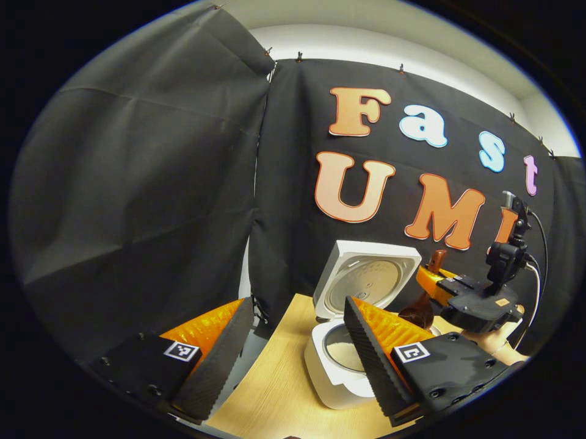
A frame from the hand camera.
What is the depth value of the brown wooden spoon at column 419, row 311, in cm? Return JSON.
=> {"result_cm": 23.0}
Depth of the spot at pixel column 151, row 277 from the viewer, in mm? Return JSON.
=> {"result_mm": 407}
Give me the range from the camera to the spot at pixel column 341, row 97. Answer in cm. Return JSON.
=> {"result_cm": 69.9}
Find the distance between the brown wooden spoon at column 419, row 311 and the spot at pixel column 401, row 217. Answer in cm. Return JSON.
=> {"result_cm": 54.9}
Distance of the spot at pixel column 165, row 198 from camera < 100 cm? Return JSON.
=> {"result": true}
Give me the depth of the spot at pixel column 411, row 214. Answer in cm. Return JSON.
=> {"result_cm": 67.9}
